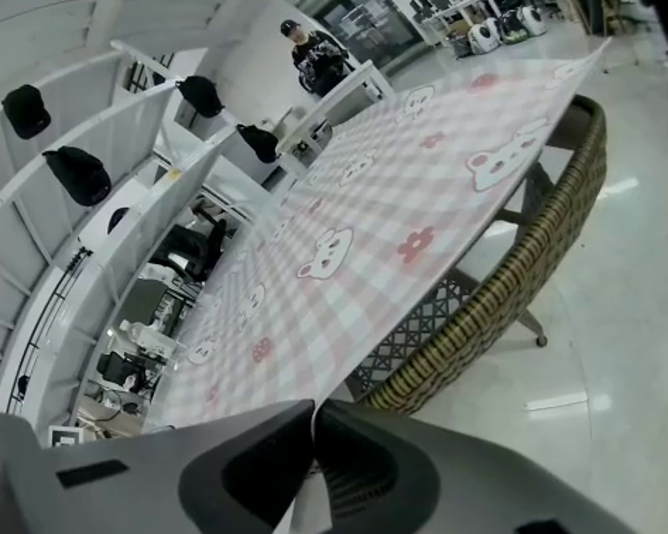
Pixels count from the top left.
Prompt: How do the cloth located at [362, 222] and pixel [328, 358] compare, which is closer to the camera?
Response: Pixel [328, 358] sits closer.

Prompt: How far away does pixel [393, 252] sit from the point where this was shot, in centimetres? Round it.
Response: Estimated at 18 centimetres.

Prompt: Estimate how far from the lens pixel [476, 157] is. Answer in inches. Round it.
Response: Depth: 7 inches.

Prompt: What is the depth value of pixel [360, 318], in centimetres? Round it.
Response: I'd estimate 16 centimetres.

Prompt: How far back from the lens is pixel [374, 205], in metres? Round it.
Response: Roughly 0.24 metres from the viewpoint.

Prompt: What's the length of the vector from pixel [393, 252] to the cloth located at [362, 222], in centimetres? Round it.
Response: Around 7 centimetres.

